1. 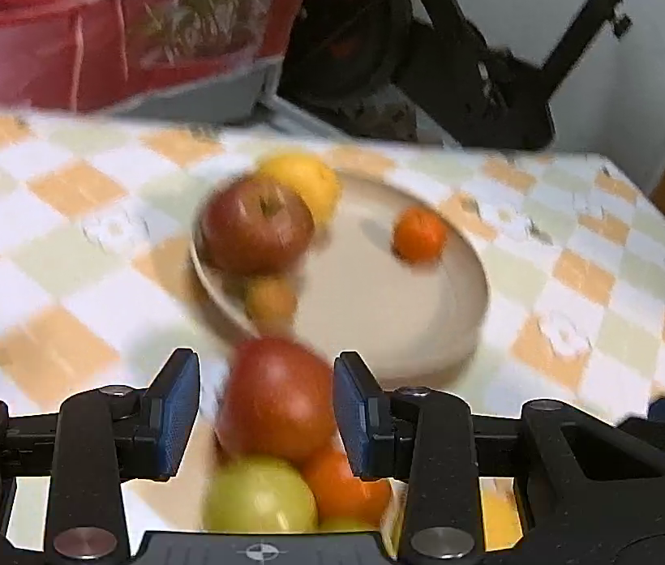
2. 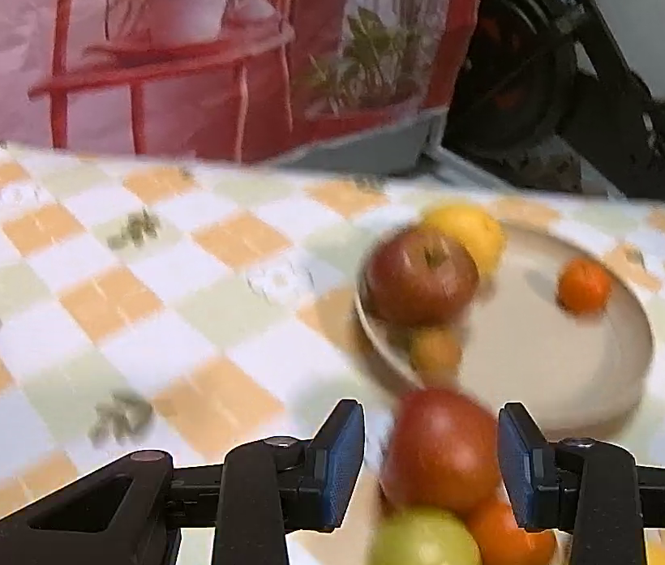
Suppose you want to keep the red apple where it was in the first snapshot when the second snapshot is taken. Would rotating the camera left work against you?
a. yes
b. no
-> a
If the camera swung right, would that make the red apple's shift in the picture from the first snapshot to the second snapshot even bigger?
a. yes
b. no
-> b
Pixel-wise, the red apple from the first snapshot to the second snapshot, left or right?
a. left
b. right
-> b
